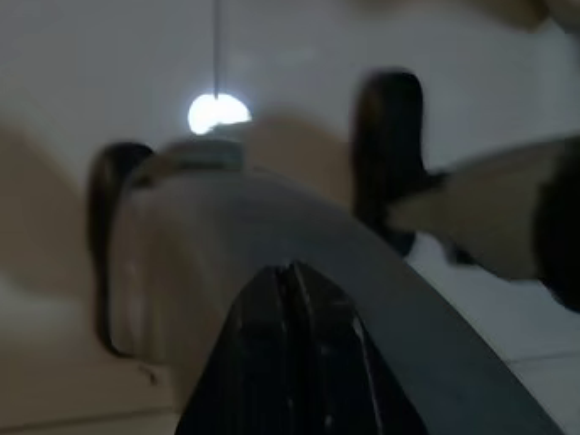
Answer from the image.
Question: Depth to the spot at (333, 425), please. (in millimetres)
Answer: 75 mm.

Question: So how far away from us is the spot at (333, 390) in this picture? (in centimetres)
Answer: 7.9 cm.

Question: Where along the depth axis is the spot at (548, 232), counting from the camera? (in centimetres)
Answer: 41.5 cm.

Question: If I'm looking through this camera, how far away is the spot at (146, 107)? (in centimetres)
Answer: 61.2 cm.

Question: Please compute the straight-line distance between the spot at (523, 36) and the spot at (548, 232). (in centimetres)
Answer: 40.2 cm.

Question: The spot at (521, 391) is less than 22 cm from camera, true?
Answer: Yes.

